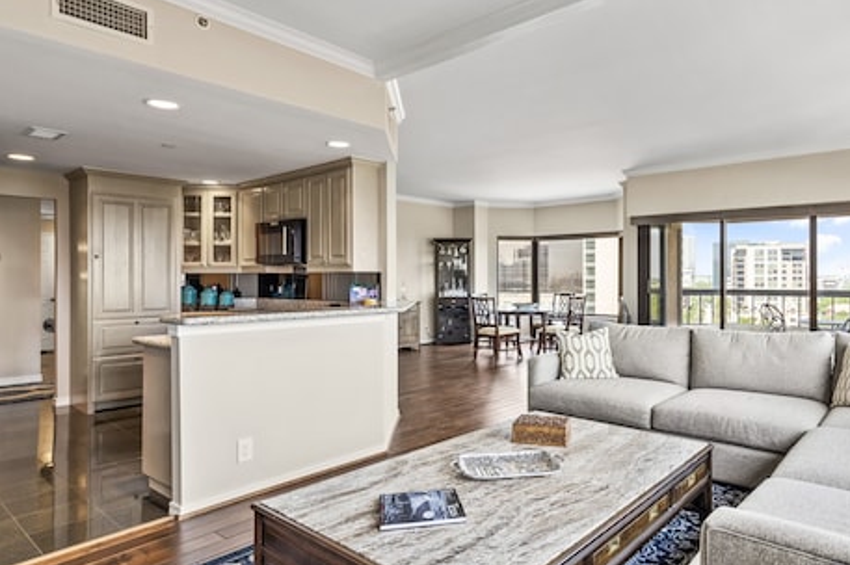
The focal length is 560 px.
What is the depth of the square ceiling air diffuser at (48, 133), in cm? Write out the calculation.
Edge pixels: (25, 130), (64, 136)
True span ≈ 26.8 cm
Apparent span = √((64 - 25)² + (136 - 130)²) = 39 px
Distance from the camera = focal length × true span / apparent span = 560 × 26.8 / 39 = 384.8 cm
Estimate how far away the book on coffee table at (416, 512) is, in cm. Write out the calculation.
Edge pixels: (377, 512), (462, 505)
True span ≈ 27.6 cm
Apparent span = √((462 - 377)² + (512 - 505)²) = 85 px
Distance from the camera = focal length × true span / apparent span = 560 × 27.6 / 85 = 181.8 cm
